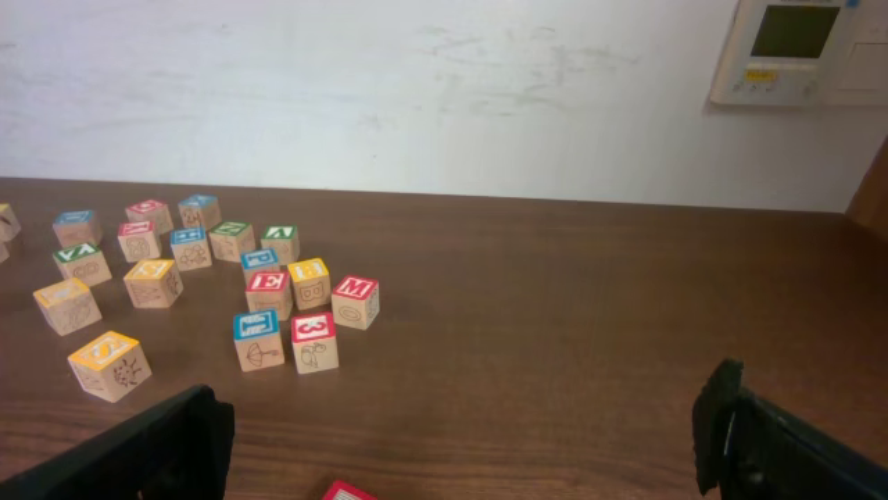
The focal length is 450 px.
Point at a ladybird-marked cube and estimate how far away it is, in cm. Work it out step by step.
Location: (108, 363)
Edge pixels: (94, 339), (128, 392)
Size in pixels = √((128 - 94)² + (392 - 339)²) = 63 px
Actual size ≈ 4.3 cm
Distance = focal length · actual size / size in pixels = 450 · 4.3 / 63 = 30.7 cm
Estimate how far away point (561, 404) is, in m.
0.314
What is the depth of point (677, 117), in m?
0.577
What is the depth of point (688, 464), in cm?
27.6
